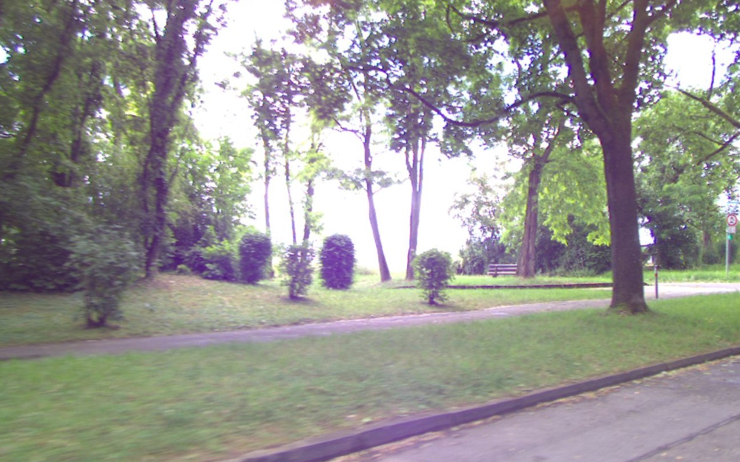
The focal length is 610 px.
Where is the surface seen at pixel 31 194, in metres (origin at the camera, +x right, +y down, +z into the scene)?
(-8.48, -0.88, 14.84)

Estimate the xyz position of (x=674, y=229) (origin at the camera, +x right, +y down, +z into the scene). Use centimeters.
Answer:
(1827, -9, 3804)

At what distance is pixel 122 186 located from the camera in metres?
17.7

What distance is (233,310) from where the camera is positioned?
13.0 metres

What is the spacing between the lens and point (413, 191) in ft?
102

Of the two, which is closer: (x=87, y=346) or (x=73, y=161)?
(x=87, y=346)

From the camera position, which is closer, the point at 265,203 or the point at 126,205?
the point at 126,205

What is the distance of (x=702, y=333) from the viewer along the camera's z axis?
945cm

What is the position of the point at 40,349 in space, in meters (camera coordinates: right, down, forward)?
(-4.62, 1.61, 8.29)

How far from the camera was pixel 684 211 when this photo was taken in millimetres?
37053

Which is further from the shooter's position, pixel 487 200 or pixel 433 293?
pixel 487 200

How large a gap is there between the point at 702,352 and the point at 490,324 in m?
3.18

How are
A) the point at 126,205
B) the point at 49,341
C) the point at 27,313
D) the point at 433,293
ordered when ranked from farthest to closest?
the point at 126,205 → the point at 433,293 → the point at 27,313 → the point at 49,341

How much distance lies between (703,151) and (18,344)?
19.7 metres

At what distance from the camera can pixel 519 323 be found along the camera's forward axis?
34.3 feet

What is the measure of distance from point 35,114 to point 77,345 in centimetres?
771

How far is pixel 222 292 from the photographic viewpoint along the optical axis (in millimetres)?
15529

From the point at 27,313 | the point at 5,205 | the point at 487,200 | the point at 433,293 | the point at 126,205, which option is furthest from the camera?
the point at 487,200

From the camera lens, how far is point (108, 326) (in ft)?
34.7

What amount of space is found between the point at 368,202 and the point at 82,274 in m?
22.1

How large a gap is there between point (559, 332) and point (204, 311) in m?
7.24

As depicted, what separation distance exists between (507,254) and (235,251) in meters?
33.4

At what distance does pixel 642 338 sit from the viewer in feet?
29.2
